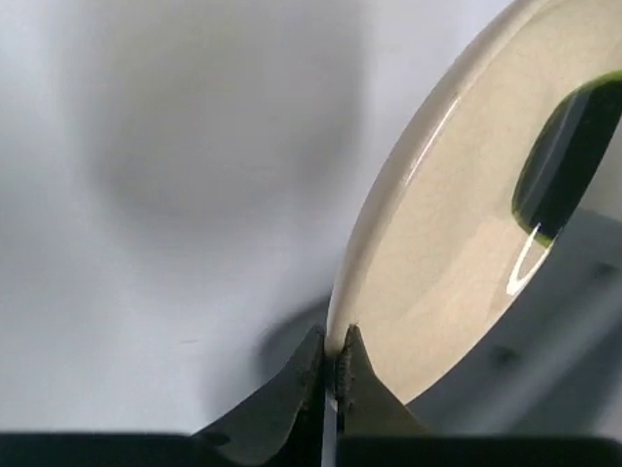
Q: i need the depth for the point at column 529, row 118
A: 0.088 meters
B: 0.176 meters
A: B
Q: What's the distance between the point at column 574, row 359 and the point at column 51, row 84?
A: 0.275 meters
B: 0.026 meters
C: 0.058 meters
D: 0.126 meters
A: A
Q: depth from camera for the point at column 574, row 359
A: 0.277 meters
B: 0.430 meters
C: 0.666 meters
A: A
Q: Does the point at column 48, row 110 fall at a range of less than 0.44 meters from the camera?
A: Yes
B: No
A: A
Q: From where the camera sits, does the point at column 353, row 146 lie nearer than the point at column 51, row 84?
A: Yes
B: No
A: B
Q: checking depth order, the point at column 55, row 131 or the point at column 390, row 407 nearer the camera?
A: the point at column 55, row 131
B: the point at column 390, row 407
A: B
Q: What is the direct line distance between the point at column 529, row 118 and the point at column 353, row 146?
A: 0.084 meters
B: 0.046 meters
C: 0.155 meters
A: C
